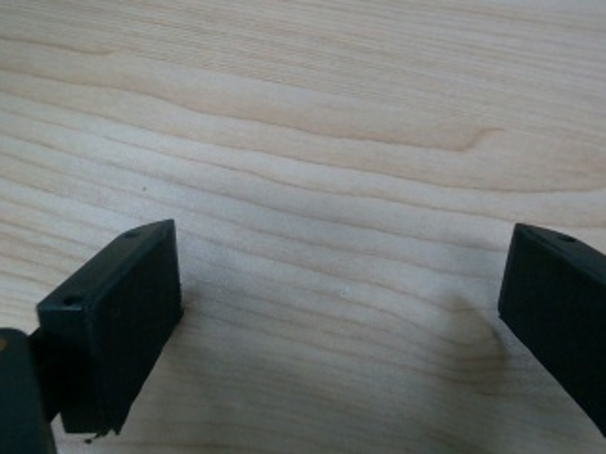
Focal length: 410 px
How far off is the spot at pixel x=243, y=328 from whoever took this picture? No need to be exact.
Roughly 4 in.
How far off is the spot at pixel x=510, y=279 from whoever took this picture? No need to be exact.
Roughly 3 in.
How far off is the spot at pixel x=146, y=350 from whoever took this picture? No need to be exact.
Roughly 3 in.
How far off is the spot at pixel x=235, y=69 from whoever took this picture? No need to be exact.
Roughly 6 in.
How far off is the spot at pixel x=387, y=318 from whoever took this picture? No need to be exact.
Roughly 4 in.
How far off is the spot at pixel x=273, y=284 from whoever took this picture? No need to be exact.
Roughly 4 in.
